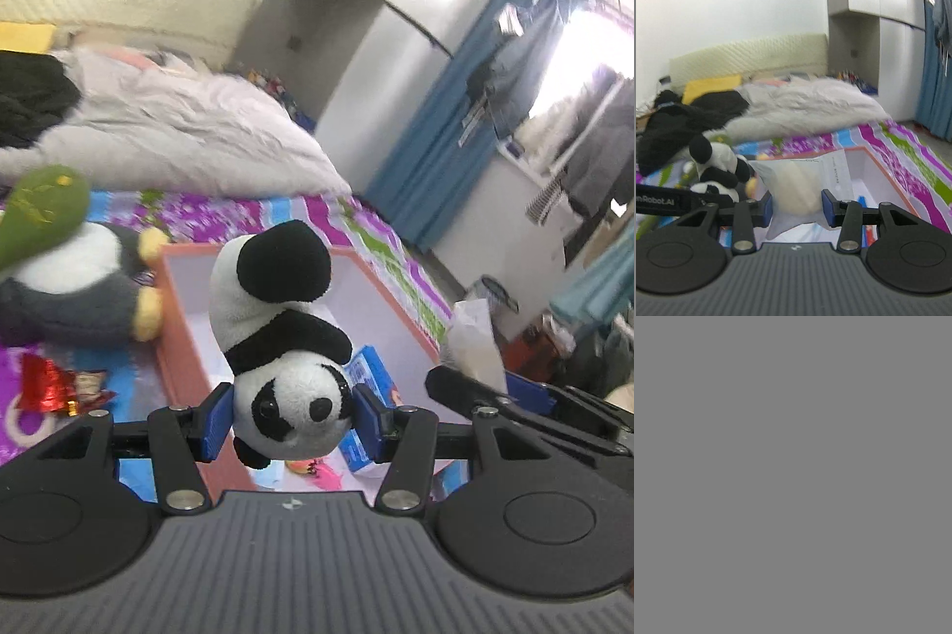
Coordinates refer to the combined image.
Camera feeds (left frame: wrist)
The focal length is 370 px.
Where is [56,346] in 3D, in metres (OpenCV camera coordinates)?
(-0.295, 0.036, 0.341)

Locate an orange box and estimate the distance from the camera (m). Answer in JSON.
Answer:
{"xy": [178, 342], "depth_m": 0.334}

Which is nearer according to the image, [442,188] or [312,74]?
[312,74]

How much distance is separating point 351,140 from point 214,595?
2271 mm

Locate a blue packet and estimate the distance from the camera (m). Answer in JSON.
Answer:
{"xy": [368, 371], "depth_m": 0.441}

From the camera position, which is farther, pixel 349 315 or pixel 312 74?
pixel 312 74

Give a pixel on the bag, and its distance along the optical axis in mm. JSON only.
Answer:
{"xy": [473, 337], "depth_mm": 178}

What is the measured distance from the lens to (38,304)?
0.962 ft

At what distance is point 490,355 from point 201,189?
612 millimetres

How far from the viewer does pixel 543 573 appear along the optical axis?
0.120 ft

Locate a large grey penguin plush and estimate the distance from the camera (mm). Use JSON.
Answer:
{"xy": [65, 288], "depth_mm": 306}

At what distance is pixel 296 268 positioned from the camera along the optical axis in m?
0.13

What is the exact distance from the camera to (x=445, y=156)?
2.02 meters

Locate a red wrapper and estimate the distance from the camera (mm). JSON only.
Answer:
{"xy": [51, 386], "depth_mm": 293}

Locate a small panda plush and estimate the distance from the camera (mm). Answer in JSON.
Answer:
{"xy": [280, 342], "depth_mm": 146}

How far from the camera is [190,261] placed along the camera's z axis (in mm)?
413

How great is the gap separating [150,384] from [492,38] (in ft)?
8.20

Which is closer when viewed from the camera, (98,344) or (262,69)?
(98,344)

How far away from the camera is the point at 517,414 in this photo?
5.36 inches

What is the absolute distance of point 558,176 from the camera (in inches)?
47.51

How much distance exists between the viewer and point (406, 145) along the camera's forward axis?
2.21 meters

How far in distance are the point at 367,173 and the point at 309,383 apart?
2.45m

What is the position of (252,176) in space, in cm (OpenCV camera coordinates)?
(-13.3, -29.9, 73.2)
